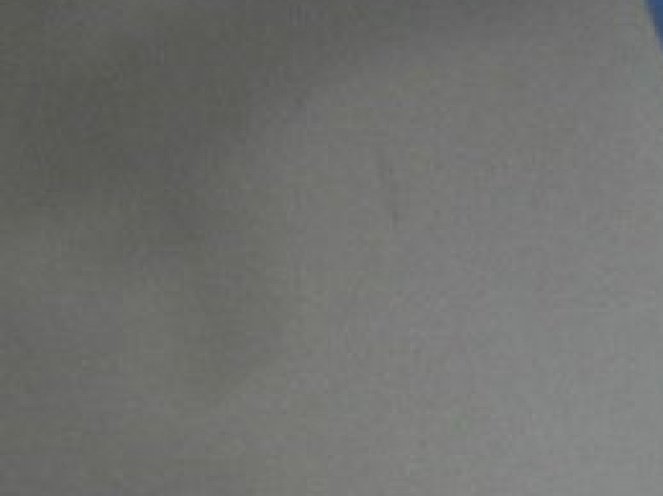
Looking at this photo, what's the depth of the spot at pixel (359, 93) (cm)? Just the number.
21.3
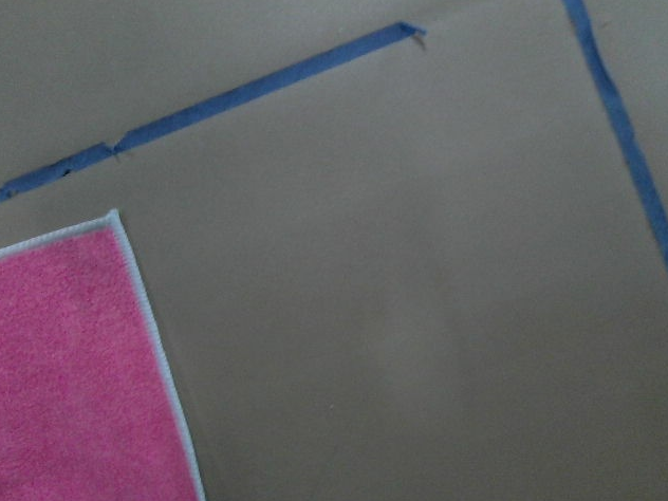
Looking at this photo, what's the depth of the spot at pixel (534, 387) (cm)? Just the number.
26.7
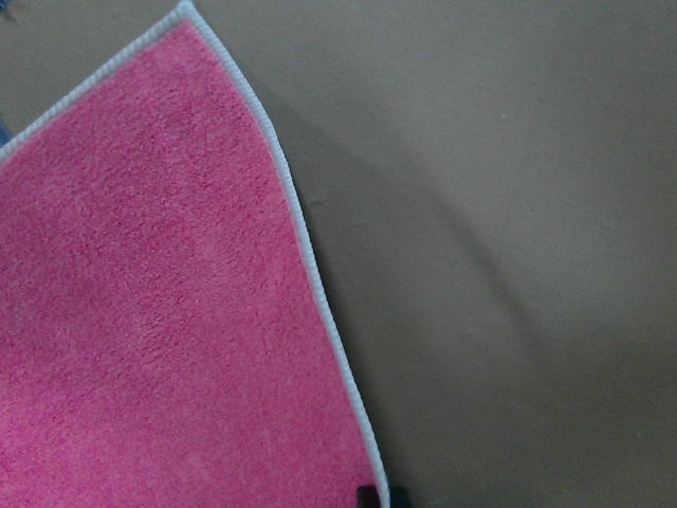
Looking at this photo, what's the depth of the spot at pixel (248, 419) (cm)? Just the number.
21.7
